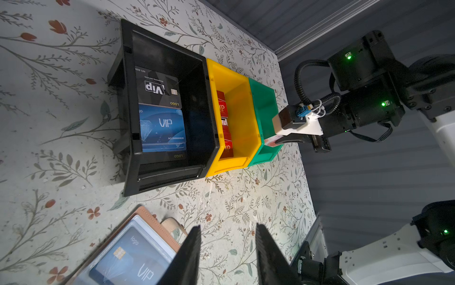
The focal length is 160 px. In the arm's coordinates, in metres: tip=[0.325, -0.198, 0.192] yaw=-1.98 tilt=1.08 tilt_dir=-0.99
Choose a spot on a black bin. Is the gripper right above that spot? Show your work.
Black bin: pixel (149, 174)
Going straight down, the gripper lands at: (133, 219)
Gap right in the image ≈ -0.003 m
Gap up in the image ≈ 0.049 m
Image right, in the arm's axes = (cos(yaw), sin(yaw)) = (cos(-1.98), sin(-1.98)) = (-0.398, -0.917)
Image up, in the arm's axes = (-sin(yaw), cos(yaw)) = (0.917, -0.398)
Move = gap right × image right + gap up × image up = -0.003 × (-0.398, -0.917) + 0.049 × (0.917, -0.398) = (0.046, -0.017) m
New position = tip + move = (0.325, -0.198) + (0.046, -0.017) = (0.371, -0.215) m
Length of the move = √(0.046² + (-0.017)²) = 0.049 m
Lined up (within 0.02 m)? 0.049 ≥ 0.02, so no
